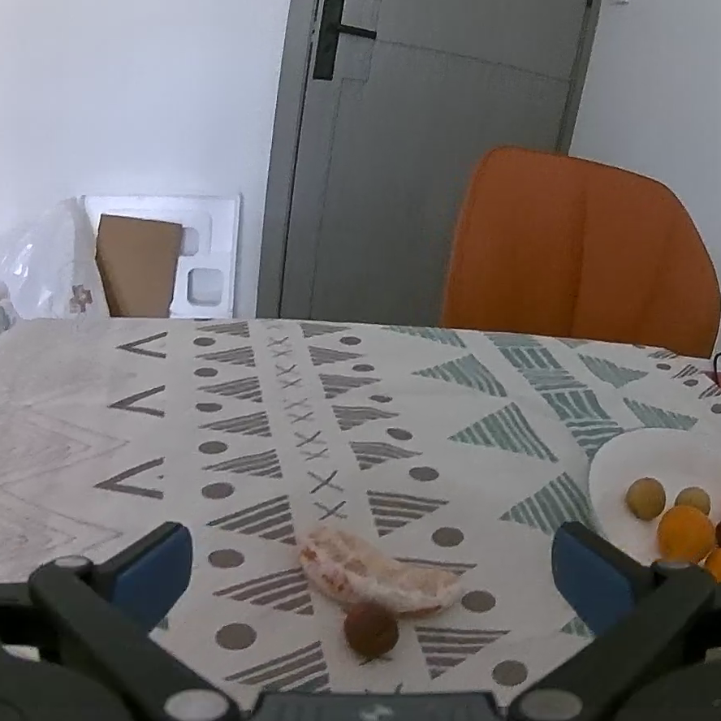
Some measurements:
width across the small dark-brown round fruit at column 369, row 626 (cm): 2.7
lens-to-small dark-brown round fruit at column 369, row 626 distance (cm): 26.0
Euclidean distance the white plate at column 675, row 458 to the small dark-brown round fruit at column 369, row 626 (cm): 26.1
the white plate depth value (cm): 39.2
